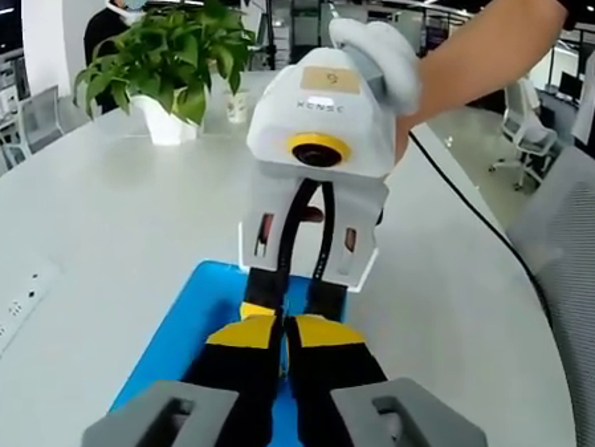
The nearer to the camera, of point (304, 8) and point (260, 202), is point (260, 202).
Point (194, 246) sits 0.315 m from the camera.
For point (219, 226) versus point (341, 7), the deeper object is point (341, 7).
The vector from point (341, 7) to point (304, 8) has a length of 0.781 m.
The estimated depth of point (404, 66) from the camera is 0.106 m.
